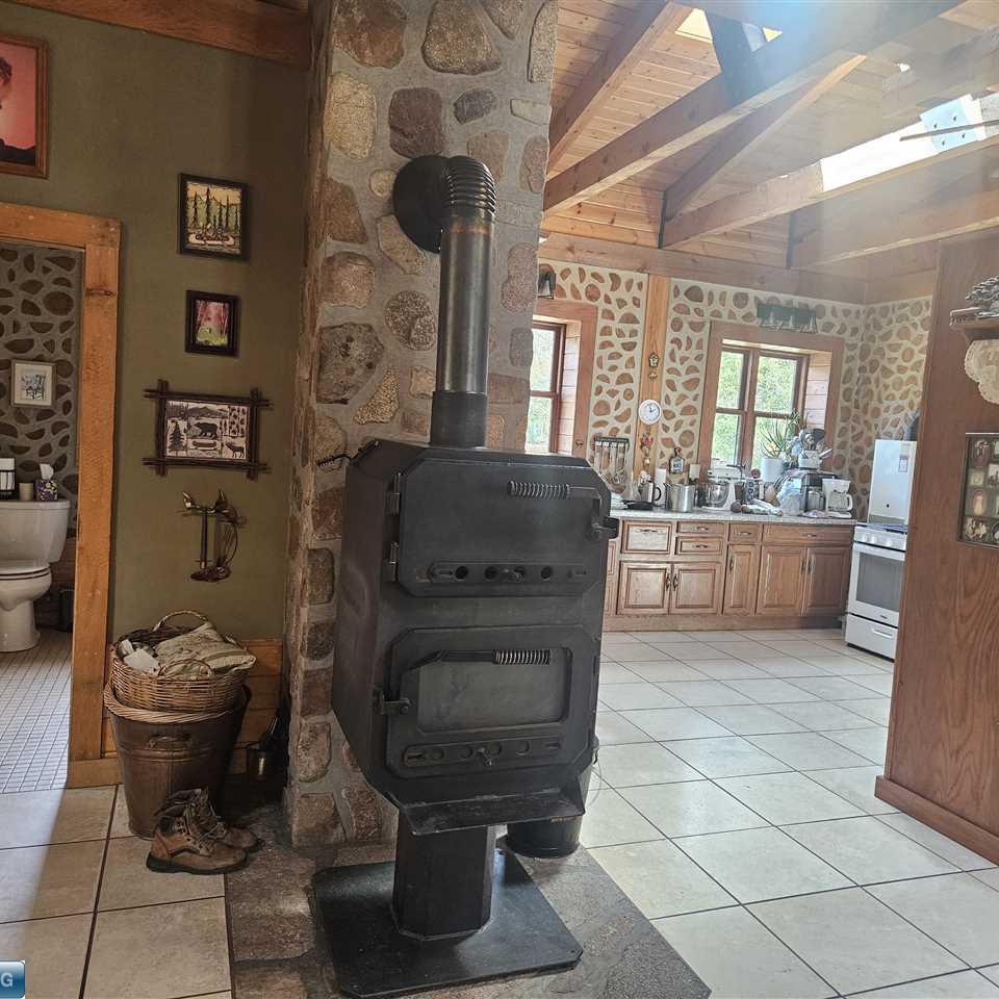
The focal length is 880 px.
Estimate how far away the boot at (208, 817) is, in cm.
289.2
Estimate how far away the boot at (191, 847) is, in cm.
278.1
